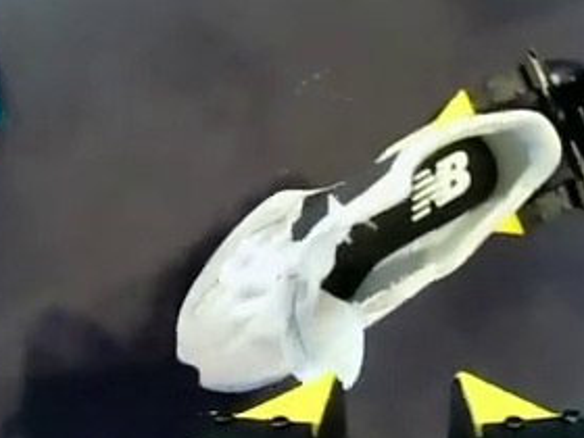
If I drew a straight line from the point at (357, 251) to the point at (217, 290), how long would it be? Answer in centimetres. ~10.1 centimetres
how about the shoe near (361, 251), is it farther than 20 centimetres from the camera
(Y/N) Y
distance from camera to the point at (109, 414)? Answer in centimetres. ~31.7 centimetres
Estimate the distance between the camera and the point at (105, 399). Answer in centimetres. ~31.8 centimetres
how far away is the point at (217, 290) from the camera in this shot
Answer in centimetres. ~27.9 centimetres
